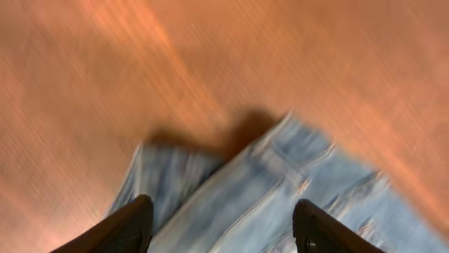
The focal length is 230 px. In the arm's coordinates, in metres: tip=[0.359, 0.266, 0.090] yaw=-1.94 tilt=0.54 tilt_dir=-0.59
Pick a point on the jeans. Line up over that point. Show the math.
Jeans: pixel (225, 203)
Going straight down, the gripper lands at: (208, 175)
Gap right in the picture ≈ 0.014 m
Gap up in the picture ≈ -0.022 m
Picture right, in the arm's axes = (cos(yaw), sin(yaw)) = (cos(-1.94), sin(-1.94)) = (-0.361, -0.933)
Picture up, in the arm's axes = (-sin(yaw), cos(yaw)) = (0.933, -0.361)
Move = gap right × picture right + gap up × picture up = 0.014 × (-0.361, -0.933) + (-0.022) × (0.933, -0.361) = (-0.026, -0.005) m
Target = tip + move = (0.359, 0.266) + (-0.026, -0.005) = (0.333, 0.261) m
Distance to move = √((-0.026)² + (-0.005)²) = 0.026 m
Lined up already (within 0.02 m)? 0.026 ≥ 0.02, so no
